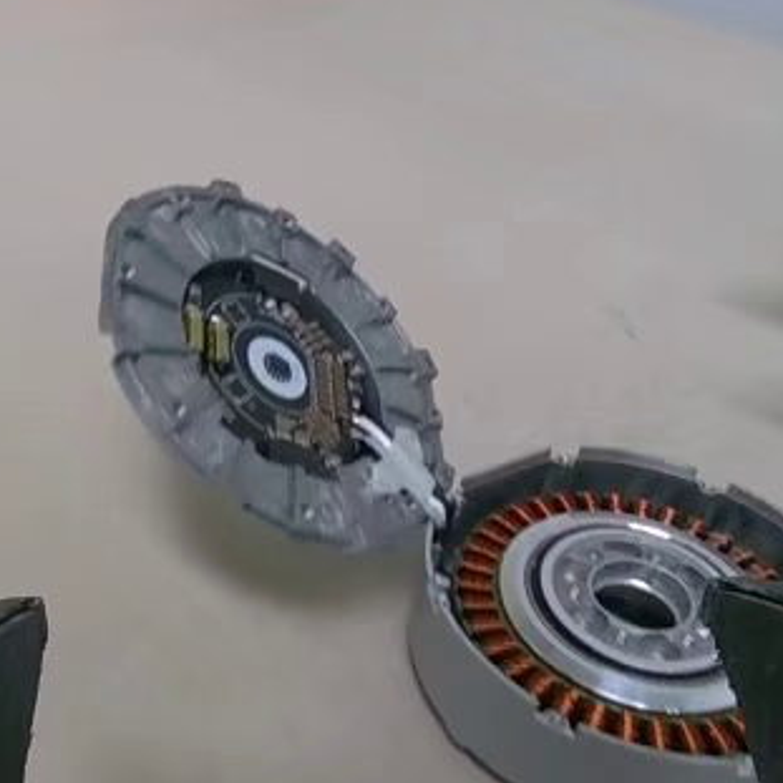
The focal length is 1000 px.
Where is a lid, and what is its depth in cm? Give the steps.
Position in the image: (265, 363)
Endpoints: (120, 211), (428, 519)
Size in pixels = √((428 − 120)² + (519 − 211)²) = 436 px
Actual size ≈ 8.6 cm
Distance = focal length × actual size ÷ size in pixels = 1000 × 8.6 ÷ 436 = 19.7 cm
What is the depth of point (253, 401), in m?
0.20
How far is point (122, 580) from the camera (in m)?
0.21
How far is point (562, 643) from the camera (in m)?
0.18
